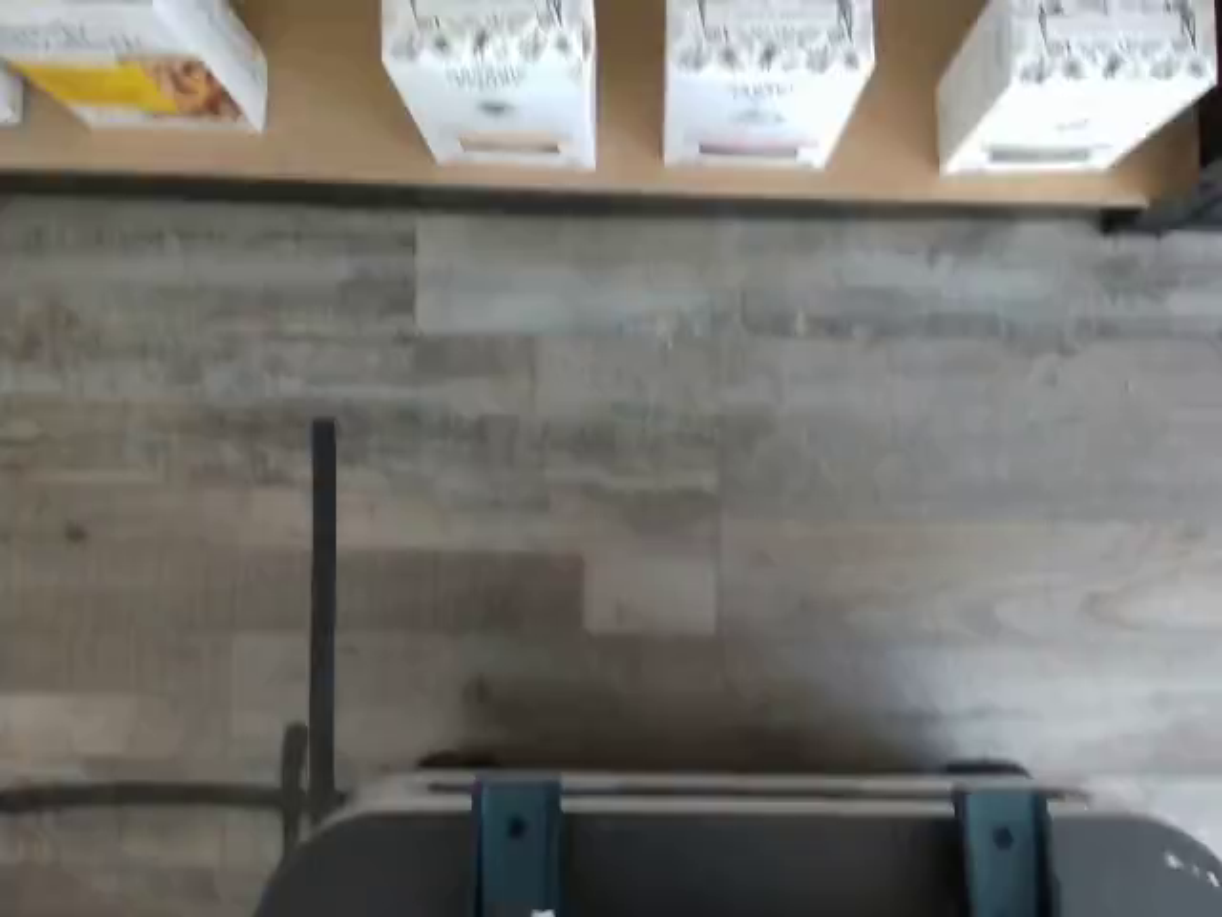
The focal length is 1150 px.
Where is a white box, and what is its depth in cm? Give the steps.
Location: (489, 75)
Edge pixels: (396, 84), (594, 84)
Apparent size = 594 - 396 = 198 px
True size ~ 12.2 cm
Depth = focal length * true size / apparent size = 1150 * 12.2 / 198 = 70.9 cm
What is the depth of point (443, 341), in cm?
92.8
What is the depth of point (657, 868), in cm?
55.9
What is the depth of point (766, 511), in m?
0.914
